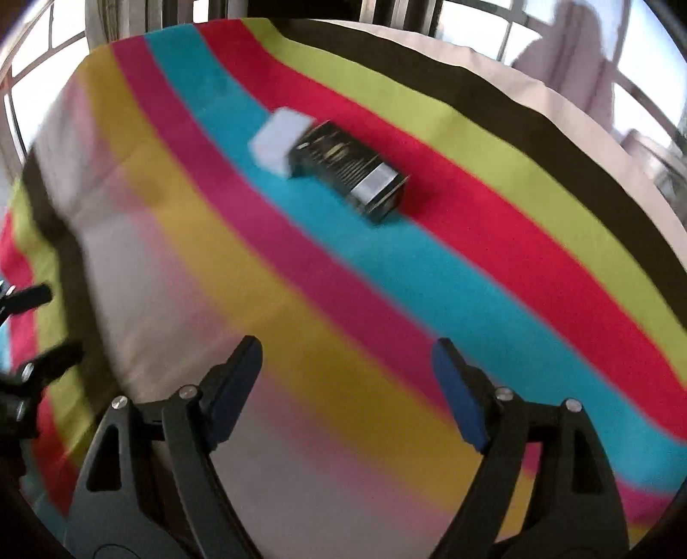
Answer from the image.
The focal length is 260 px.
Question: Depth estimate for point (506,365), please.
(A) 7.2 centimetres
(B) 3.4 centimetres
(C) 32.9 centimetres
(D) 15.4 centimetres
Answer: (D)

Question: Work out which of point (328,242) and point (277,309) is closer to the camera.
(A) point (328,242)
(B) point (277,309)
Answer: (B)

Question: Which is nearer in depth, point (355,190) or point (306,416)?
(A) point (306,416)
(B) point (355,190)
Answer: (A)

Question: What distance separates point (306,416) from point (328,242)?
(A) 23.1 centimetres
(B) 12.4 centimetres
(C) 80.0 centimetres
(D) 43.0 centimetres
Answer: (B)

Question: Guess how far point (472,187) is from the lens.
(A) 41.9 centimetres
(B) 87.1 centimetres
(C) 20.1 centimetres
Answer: (C)

